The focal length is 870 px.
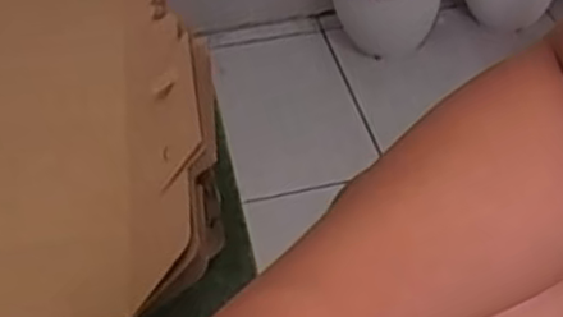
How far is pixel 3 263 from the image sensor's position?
0.500 m

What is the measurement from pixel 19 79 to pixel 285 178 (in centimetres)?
62.6

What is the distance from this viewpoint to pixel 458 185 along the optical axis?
35.7 centimetres

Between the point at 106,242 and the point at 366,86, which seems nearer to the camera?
the point at 106,242

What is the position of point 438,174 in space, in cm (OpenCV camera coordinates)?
(6.5, 0.6, 35.7)

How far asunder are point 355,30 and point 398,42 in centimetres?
8.0

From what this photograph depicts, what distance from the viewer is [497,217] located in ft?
1.187

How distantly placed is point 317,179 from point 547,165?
88.8cm

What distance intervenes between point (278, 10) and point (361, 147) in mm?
387

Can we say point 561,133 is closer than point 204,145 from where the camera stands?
Yes

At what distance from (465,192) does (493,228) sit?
2.1 cm

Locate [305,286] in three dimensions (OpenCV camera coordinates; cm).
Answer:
(0.9, 4.8, 32.2)

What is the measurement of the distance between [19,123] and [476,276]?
14.12 inches

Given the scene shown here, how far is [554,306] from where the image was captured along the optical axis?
0.418 m

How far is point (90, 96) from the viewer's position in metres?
0.613

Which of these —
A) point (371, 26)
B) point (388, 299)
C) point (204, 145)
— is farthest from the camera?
point (371, 26)

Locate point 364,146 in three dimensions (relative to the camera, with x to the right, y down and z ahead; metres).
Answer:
(0.120, -0.018, 1.258)

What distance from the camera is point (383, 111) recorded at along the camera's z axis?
1.491 m

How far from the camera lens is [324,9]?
160.3 cm

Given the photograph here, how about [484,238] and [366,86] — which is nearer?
[484,238]

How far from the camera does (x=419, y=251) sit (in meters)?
0.347

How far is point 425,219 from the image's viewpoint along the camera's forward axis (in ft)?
1.147

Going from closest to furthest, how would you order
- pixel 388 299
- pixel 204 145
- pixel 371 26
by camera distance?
pixel 388 299 → pixel 204 145 → pixel 371 26
